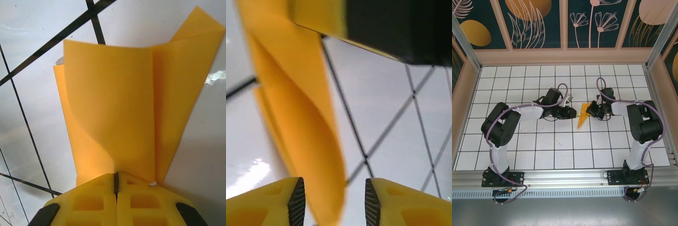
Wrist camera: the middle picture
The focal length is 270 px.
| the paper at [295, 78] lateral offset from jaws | 2 centimetres left |
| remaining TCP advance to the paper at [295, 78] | 7 centimetres |
